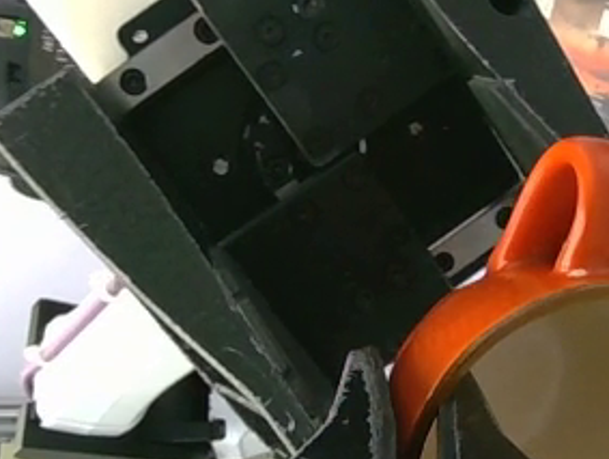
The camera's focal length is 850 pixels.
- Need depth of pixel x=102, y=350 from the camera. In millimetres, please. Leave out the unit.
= 428
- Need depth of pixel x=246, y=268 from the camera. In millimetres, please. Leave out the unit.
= 200
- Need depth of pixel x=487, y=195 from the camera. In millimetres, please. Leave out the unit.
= 209
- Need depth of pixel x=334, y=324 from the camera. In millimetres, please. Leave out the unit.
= 203
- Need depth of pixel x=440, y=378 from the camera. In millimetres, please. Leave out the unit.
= 117
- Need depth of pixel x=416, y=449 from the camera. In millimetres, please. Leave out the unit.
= 115
